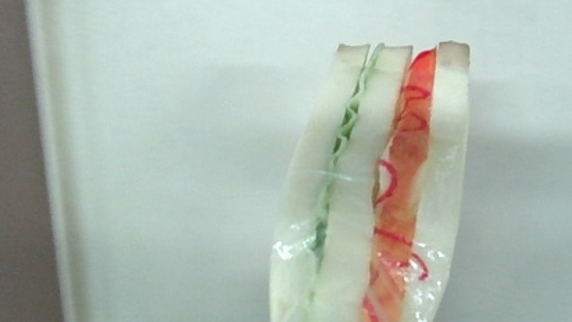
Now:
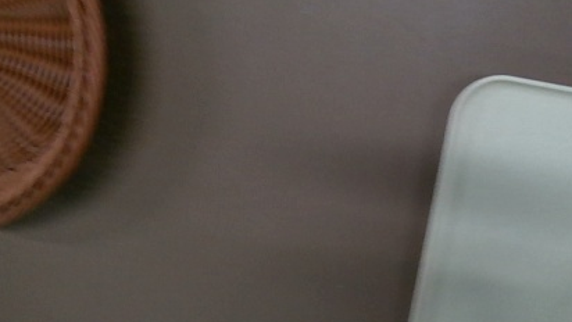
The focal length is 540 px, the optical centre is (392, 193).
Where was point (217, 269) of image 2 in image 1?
out of view
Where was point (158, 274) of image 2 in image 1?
out of view
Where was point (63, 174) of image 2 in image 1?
out of view
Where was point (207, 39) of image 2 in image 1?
out of view
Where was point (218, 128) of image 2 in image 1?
out of view
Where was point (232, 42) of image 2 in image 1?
out of view
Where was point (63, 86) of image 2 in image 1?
out of view
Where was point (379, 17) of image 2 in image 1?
out of view
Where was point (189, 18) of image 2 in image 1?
out of view
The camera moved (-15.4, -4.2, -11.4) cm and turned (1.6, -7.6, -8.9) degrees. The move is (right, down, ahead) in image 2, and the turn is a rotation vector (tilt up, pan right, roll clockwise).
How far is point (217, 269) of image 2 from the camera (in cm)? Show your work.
Match in image 1: out of view, so can't triangulate
Estimated depth ~ 43.8 cm
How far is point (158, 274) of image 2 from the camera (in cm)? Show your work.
Match in image 1: out of view, so can't triangulate
Estimated depth ~ 44.5 cm
